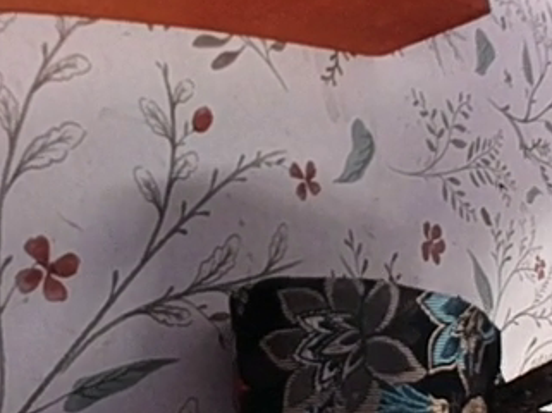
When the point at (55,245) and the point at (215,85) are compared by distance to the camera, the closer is the point at (55,245).
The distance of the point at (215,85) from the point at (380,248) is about 0.078 m.
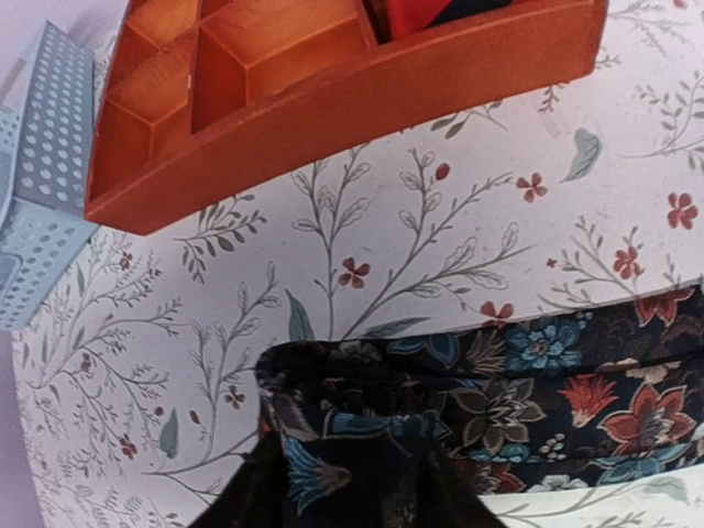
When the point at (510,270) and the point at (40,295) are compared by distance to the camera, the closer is the point at (510,270).
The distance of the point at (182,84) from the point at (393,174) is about 0.153 m.
